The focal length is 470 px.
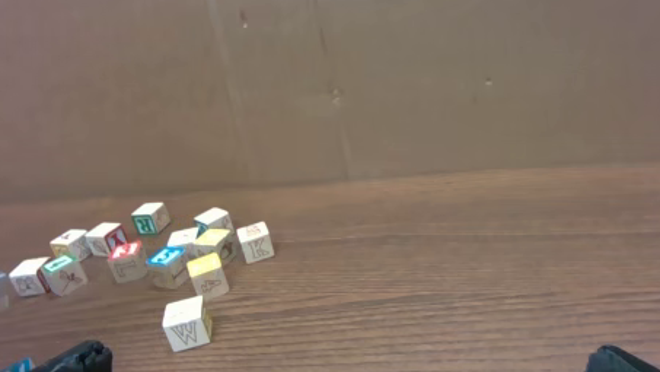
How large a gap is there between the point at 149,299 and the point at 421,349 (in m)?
0.280

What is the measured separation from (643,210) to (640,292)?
137mm

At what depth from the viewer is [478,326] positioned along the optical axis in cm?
35.4

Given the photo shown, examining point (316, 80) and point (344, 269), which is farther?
point (316, 80)

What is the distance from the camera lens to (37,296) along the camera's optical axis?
525 mm

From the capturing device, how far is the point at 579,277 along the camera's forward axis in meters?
0.380

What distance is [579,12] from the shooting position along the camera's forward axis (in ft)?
1.662

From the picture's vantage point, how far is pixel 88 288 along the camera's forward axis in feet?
1.707

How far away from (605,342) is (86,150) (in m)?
0.747

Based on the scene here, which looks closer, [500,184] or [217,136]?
[500,184]

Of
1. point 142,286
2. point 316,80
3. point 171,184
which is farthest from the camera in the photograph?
point 171,184

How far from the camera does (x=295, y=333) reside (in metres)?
0.389

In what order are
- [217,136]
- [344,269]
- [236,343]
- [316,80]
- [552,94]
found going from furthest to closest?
[217,136]
[316,80]
[552,94]
[344,269]
[236,343]

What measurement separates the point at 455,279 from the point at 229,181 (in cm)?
41.1

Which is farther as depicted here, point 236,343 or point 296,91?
point 296,91

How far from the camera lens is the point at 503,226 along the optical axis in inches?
18.75

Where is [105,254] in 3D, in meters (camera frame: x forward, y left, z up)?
(0.577, 0.266, -0.082)

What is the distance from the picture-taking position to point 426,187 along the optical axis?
0.594 m

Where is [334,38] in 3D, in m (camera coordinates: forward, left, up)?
(0.589, -0.007, 0.182)

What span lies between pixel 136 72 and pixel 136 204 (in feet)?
0.641

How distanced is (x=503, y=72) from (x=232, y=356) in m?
0.430

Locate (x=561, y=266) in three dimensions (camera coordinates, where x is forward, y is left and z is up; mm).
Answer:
(398, -203, -70)

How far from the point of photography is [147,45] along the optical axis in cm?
66.0
